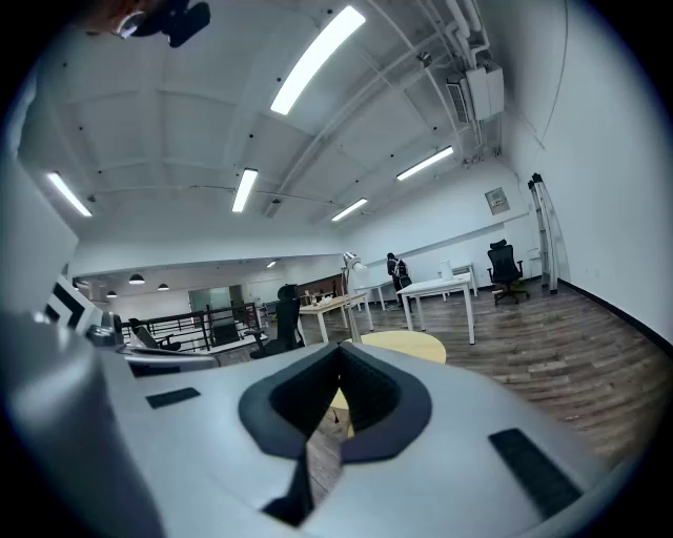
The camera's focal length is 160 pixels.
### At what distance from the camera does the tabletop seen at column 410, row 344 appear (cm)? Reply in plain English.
62 centimeters.

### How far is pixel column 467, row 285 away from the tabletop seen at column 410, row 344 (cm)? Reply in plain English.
The distance is about 138 centimeters.

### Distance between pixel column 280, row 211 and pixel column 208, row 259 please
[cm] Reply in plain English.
About 238 centimeters.

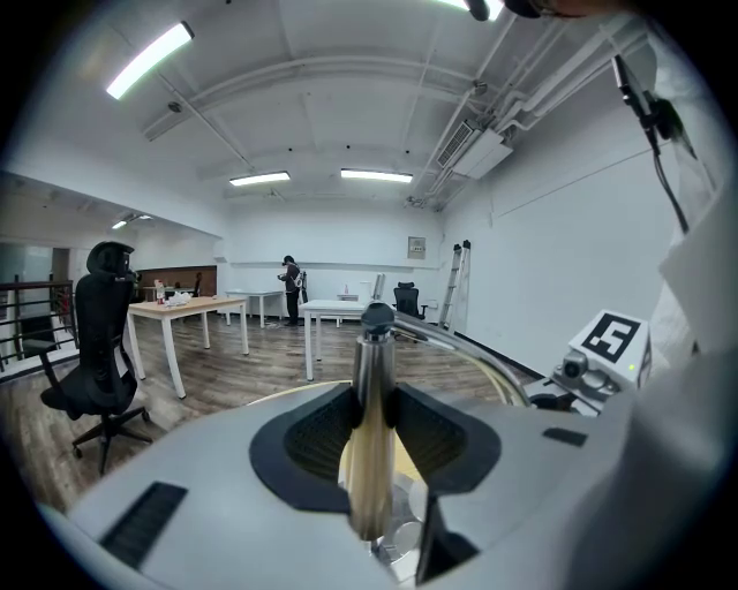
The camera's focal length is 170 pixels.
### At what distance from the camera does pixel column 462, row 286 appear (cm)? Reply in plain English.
321 centimeters.

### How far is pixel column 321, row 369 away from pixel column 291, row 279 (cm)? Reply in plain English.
The distance is about 238 centimeters.

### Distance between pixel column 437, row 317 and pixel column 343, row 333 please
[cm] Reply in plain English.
About 239 centimeters.

